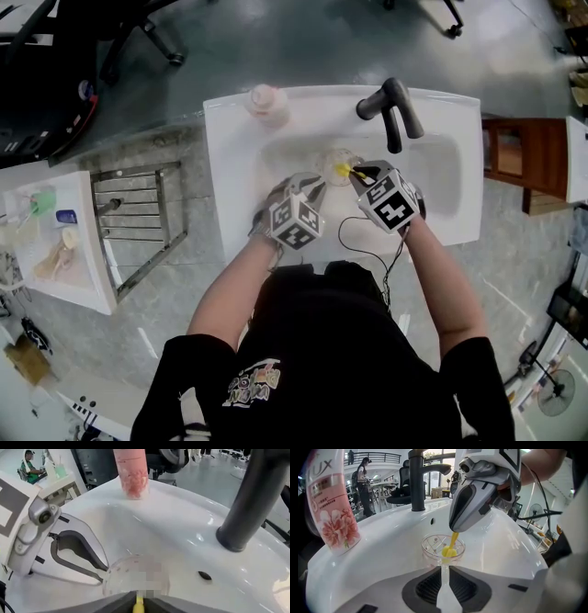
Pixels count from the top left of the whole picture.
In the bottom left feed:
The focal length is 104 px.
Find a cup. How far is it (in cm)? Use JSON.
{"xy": [122, 575], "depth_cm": 15.7}
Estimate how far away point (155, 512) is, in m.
0.17
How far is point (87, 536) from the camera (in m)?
0.15
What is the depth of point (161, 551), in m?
0.16
